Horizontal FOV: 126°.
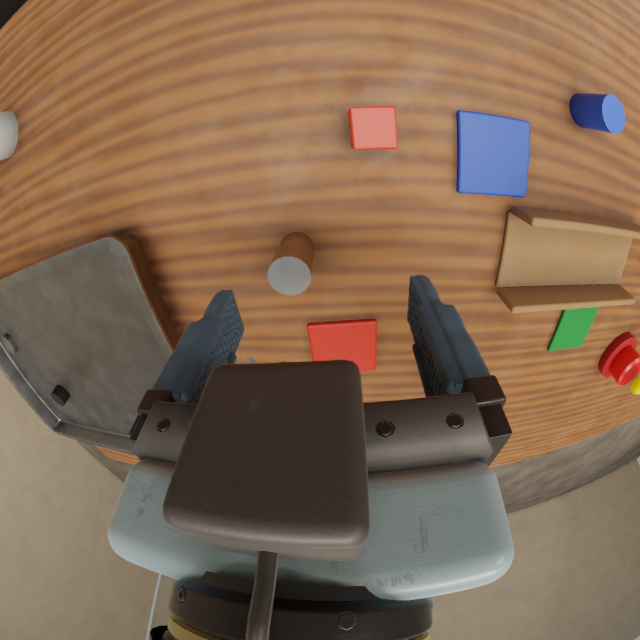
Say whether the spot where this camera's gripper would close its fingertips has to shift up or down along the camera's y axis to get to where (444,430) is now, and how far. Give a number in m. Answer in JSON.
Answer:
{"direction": "down", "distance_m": 0.035}

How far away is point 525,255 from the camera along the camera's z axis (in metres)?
0.260

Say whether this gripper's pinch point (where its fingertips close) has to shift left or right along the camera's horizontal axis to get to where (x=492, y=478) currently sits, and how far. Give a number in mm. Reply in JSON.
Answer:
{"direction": "right", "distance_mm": 37}

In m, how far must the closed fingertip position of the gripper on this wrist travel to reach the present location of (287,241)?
0.117

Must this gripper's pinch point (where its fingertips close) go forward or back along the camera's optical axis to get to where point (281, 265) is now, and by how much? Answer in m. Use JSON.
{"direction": "forward", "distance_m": 0.071}

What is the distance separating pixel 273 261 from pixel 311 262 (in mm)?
34

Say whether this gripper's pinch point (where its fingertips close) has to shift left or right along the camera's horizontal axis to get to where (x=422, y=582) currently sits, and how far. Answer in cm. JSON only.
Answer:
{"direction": "right", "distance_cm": 1.8}

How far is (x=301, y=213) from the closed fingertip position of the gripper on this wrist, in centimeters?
13.9

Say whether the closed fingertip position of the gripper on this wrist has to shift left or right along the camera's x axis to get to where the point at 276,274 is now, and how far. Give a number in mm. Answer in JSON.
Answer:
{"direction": "left", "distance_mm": 36}

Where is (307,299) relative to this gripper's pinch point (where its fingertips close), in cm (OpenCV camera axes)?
(-1.4, -1.3, 16.0)

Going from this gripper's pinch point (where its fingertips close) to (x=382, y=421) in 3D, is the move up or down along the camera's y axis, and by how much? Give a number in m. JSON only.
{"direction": "down", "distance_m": 0.034}

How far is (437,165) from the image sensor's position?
225 millimetres

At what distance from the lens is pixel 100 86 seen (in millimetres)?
169

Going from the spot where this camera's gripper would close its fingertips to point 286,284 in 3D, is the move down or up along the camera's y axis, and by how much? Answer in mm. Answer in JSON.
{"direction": "up", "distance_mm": 20}

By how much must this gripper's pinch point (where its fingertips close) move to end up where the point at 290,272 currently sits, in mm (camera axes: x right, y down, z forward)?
(-25, -29, 74)

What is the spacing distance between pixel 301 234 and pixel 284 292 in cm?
6.4

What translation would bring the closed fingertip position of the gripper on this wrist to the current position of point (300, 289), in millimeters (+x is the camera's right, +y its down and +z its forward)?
(-17, -16, 83)

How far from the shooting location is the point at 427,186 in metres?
0.238

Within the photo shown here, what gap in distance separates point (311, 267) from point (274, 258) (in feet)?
0.104

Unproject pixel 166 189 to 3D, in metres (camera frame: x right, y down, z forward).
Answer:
(-0.154, -0.131, 0.245)
